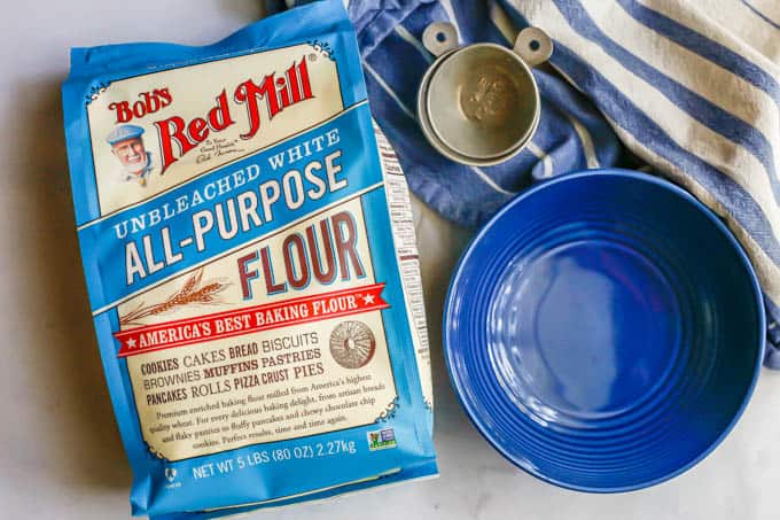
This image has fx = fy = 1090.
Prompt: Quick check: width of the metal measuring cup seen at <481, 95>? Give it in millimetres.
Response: 79 mm

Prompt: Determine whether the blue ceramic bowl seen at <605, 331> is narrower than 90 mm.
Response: no

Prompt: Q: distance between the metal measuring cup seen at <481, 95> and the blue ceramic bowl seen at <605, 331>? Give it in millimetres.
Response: 178 mm

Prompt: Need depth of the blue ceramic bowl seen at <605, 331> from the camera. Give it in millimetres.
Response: 730 mm

